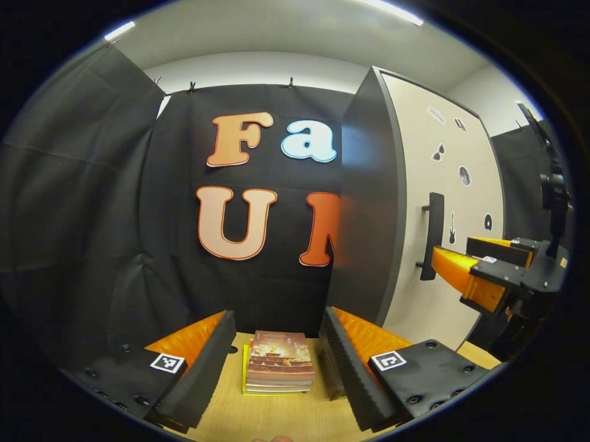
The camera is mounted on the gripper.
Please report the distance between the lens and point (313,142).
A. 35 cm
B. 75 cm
B. 75 cm
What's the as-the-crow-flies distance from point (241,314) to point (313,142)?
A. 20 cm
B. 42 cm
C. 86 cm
C. 86 cm
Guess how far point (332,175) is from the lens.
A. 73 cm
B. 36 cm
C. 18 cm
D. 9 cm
A. 73 cm
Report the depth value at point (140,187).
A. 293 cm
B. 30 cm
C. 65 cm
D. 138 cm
C. 65 cm
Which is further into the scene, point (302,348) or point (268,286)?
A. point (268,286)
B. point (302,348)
A. point (268,286)
